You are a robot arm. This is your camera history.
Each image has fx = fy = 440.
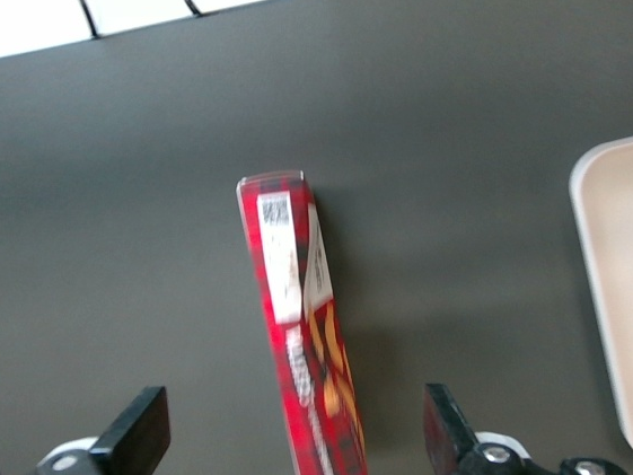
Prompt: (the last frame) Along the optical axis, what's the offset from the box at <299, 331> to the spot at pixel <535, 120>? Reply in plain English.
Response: With the box at <299, 331> set to zero depth, the spot at pixel <535, 120> sits at 0.107 meters.

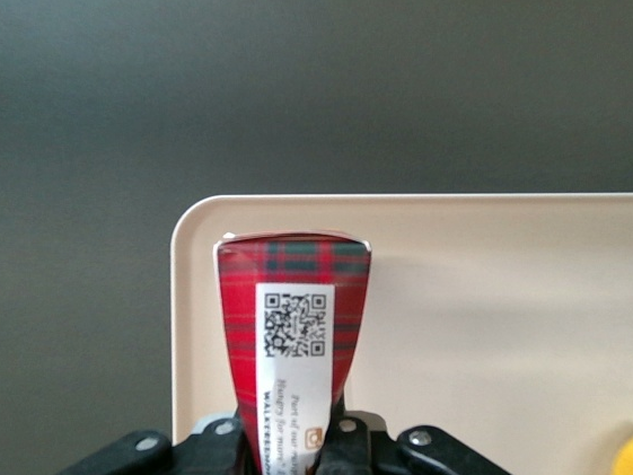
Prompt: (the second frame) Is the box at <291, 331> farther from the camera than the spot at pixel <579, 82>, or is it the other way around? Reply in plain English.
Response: Looking at the box at <291, 331> and the spot at pixel <579, 82>, the one further back is the spot at pixel <579, 82>.

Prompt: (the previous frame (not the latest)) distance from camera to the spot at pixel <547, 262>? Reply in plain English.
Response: Looking through the camera, the spot at pixel <547, 262> is about 0.353 meters away.

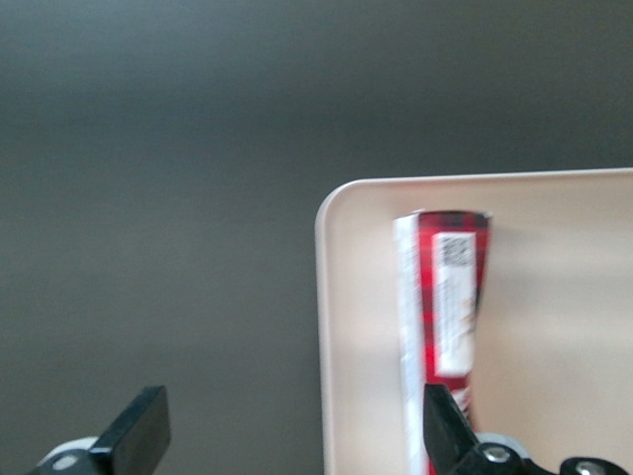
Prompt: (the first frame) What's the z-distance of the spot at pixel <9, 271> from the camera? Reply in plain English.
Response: The distance from the camera to the spot at pixel <9, 271> comes out to 0.372 meters.

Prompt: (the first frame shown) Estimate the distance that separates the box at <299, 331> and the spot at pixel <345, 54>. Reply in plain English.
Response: The vector from the box at <299, 331> to the spot at pixel <345, 54> has a length of 0.236 meters.

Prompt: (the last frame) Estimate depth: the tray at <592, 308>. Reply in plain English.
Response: The distance between the lens and the tray at <592, 308> is 0.317 meters.

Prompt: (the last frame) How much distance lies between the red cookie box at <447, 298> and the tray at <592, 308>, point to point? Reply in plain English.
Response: distance from the red cookie box at <447, 298> to the tray at <592, 308> is roughly 0.164 meters

